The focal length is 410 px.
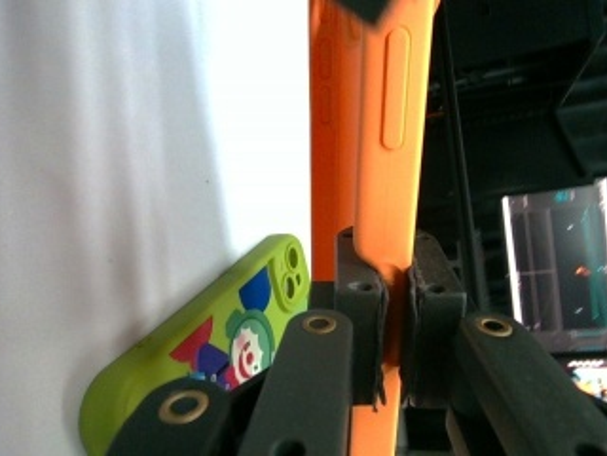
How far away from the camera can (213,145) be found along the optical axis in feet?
0.677

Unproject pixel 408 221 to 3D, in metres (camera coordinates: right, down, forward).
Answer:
(0.021, -0.001, 0.081)

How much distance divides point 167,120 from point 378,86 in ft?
0.425

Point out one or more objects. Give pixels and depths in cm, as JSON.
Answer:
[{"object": "orange phone case", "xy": [376, 143], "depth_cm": 7.6}]

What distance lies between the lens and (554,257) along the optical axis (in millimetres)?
1167

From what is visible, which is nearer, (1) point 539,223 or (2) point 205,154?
(2) point 205,154

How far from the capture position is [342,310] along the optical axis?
0.076 metres

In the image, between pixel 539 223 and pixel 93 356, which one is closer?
pixel 93 356

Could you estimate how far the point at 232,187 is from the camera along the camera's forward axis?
0.217m

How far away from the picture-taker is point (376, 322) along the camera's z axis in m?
0.076

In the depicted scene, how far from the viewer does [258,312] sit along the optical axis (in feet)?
0.673

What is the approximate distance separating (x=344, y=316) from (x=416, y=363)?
18 millimetres

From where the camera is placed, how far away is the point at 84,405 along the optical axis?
12.8 cm

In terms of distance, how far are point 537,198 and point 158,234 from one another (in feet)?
4.064

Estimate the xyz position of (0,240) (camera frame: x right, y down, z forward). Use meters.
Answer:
(-0.079, 0.003, 0.115)

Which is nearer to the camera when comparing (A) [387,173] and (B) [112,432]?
(A) [387,173]

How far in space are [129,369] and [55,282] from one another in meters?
0.035

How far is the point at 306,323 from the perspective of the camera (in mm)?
71
